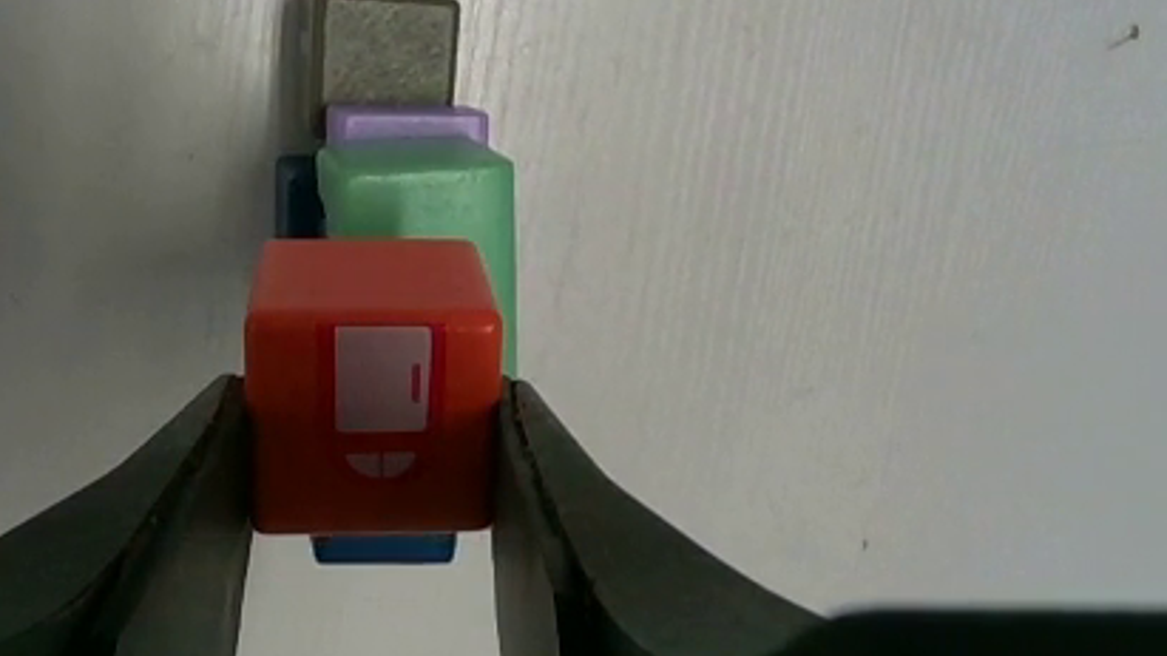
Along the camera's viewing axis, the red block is 127 mm out.
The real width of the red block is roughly 30 mm.
